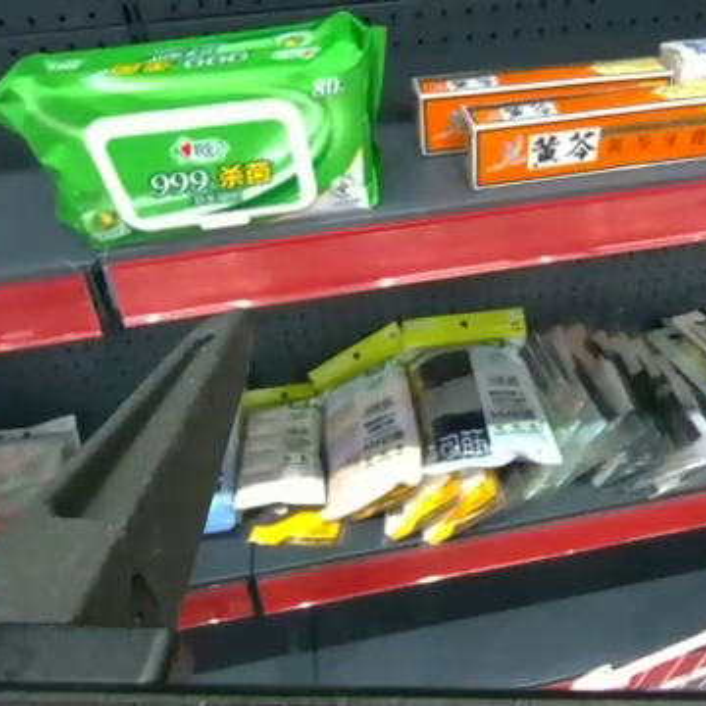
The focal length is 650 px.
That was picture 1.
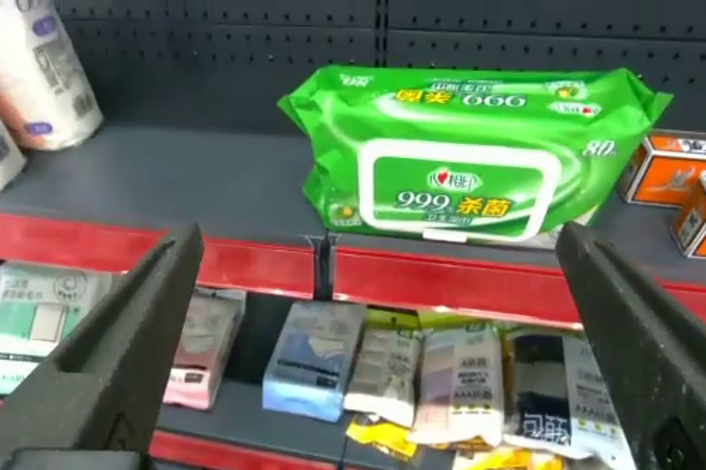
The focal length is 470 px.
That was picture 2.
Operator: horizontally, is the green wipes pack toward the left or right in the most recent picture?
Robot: Right.
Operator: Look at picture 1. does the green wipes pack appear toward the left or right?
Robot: Left.
